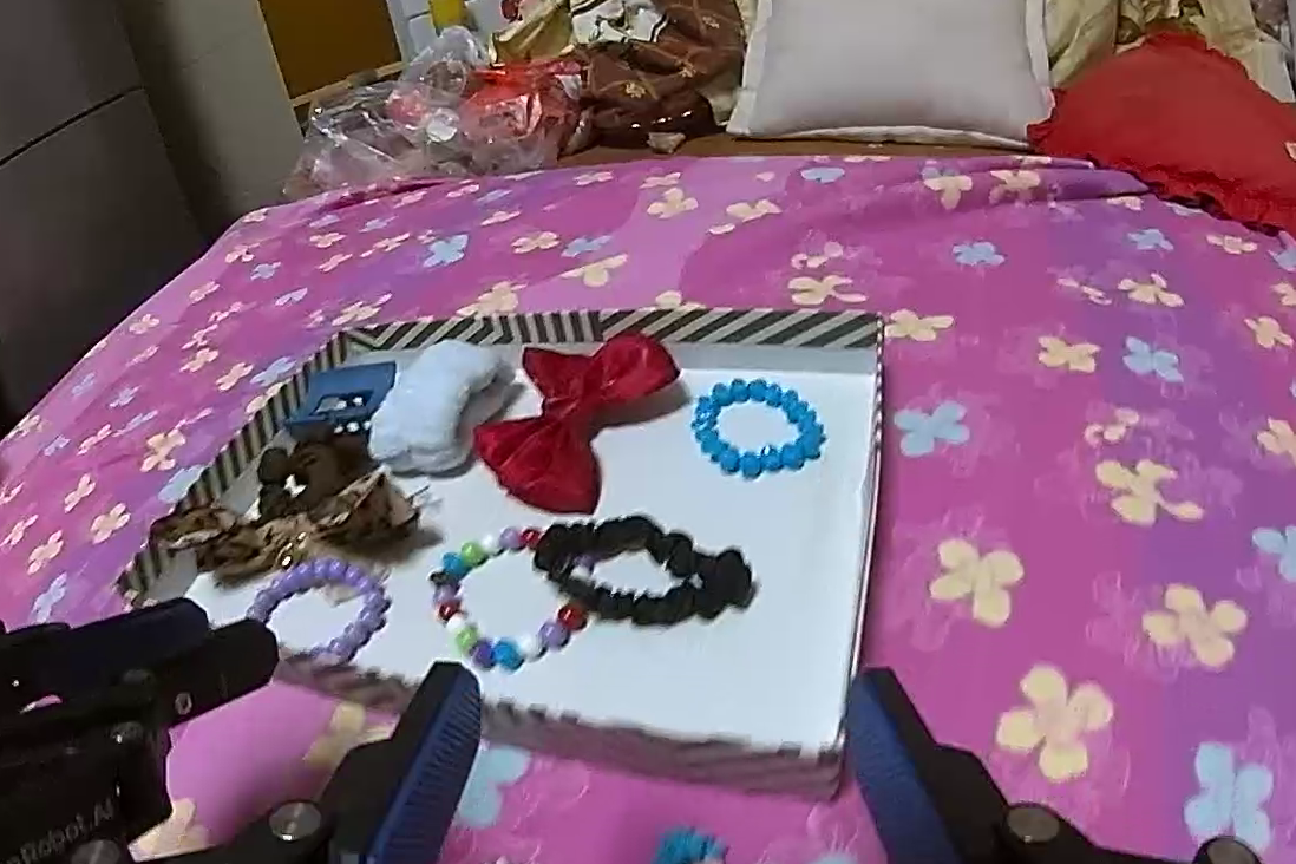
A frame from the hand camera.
Input: For a robot that picked up the grey fridge at [87, 229], which way would it carry it to reach the black scrunchie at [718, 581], left or right in the frame?
Output: right
Input: In image coordinates, is the grey fridge at [87, 229] located right or left of the cream pillow at [881, 38]?
Output: left
Input: When the cream pillow at [881, 38] is moved to the black scrunchie, is the motion up or down in the image?
Output: down
Input: Assuming the grey fridge at [87, 229] stays put, should the black scrunchie be carried down or up in the picture to reach it?
Output: up
Input: Depth from the camera, the black scrunchie as reference: is the cream pillow at [881, 38] closer or farther?
Output: farther
